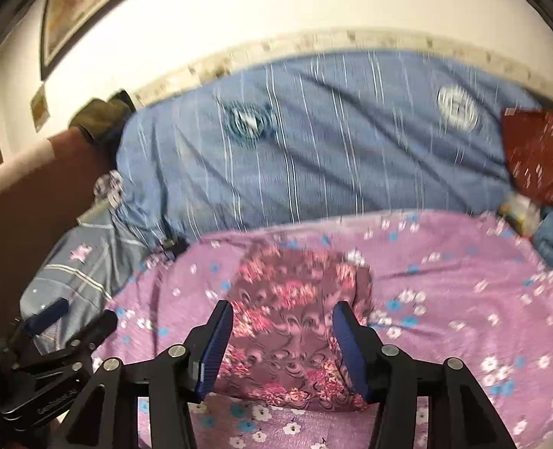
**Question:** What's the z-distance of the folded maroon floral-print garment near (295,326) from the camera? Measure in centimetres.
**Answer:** 29.4 centimetres.

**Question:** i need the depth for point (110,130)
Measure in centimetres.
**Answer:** 68.7 centimetres.

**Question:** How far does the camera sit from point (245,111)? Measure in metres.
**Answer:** 0.535 metres.

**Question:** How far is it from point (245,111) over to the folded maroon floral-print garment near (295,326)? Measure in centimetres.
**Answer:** 49.5 centimetres.

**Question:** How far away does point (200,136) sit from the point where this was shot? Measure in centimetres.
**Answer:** 57.3 centimetres.

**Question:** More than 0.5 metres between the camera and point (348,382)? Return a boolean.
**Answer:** False

